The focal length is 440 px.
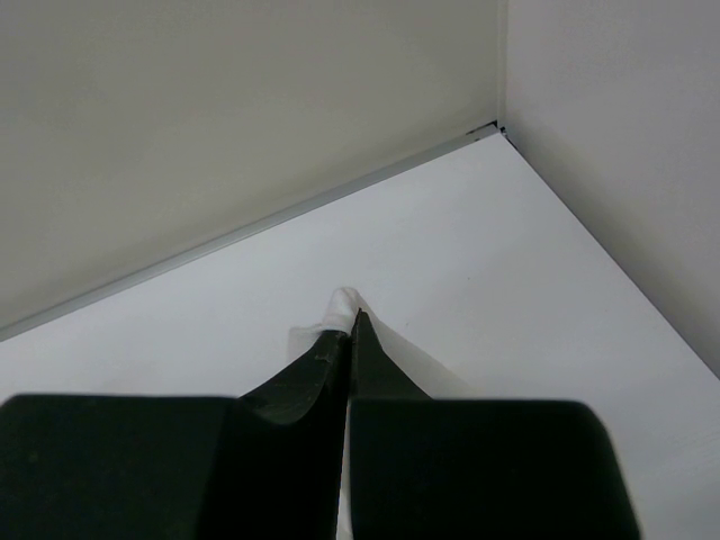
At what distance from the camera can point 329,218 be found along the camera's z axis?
2.086ft

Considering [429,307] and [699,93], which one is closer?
[699,93]

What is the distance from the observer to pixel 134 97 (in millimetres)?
483

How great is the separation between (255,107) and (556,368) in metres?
0.456

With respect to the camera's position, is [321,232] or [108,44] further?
[321,232]

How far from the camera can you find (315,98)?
55.8 cm

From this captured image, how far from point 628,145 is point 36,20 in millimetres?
582

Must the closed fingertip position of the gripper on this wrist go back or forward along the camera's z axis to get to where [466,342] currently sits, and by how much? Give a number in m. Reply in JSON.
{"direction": "forward", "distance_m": 0.335}

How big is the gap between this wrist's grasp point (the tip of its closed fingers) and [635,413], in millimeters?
381

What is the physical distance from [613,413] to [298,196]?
0.492 metres

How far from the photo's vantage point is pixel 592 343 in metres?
0.454

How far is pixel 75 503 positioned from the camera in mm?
29

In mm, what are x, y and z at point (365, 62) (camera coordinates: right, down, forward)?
(-6, -253, 544)

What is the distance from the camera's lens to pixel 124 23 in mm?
429

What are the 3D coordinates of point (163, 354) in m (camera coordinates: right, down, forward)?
(-0.265, 0.113, 0.564)

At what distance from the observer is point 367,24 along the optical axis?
1.671 ft

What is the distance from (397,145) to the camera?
661mm

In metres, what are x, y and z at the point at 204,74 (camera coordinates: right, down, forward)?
(-0.186, -0.215, 0.491)

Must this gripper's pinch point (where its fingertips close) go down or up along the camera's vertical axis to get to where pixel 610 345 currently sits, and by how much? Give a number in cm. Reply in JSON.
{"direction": "down", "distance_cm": 6.2}

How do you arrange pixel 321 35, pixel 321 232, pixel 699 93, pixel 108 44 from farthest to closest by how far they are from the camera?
pixel 321 232 → pixel 321 35 → pixel 108 44 → pixel 699 93

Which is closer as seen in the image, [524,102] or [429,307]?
[429,307]

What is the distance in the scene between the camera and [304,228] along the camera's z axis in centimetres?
63.6

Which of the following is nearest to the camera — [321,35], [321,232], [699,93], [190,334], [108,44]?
[699,93]

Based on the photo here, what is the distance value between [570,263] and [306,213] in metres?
0.367

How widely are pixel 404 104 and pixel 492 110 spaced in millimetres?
152

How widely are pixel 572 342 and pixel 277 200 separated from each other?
17.46 inches

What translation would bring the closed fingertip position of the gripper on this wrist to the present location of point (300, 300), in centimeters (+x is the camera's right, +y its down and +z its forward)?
(-8.2, 2.5, 41.6)
